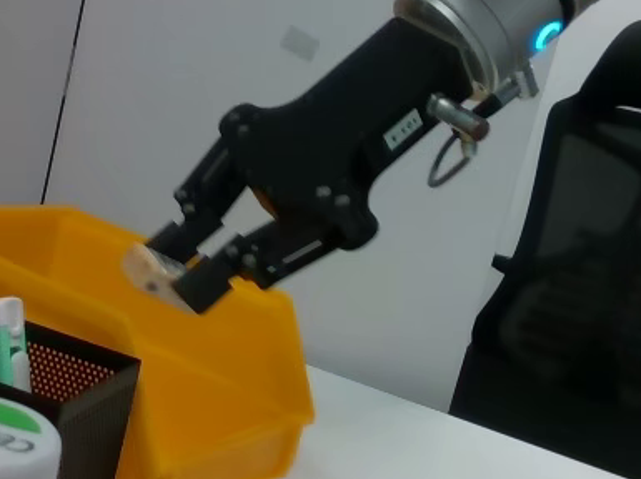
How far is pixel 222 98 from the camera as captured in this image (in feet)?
2.824

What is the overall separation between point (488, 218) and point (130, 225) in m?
0.311

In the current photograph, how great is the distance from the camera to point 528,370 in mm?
2142

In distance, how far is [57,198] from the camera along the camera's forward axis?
90.0 cm

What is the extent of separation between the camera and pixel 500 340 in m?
2.145

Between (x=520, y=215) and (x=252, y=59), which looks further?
(x=520, y=215)

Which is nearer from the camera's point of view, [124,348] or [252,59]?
[124,348]

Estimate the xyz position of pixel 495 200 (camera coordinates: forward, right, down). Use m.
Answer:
(0.824, 0.141, -0.032)

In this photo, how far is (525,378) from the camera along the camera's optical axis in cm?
210.0

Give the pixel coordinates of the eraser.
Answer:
[157, 268]

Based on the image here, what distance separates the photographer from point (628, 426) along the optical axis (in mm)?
1957

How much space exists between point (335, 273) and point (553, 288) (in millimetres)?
1339

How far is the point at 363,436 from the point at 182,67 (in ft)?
1.158

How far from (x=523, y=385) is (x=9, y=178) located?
1.447m

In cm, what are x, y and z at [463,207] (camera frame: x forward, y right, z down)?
(83.0, 11.6, -2.6)

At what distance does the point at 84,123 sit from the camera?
2.910 feet

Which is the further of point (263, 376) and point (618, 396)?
point (618, 396)

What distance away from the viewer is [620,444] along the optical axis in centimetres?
185.9
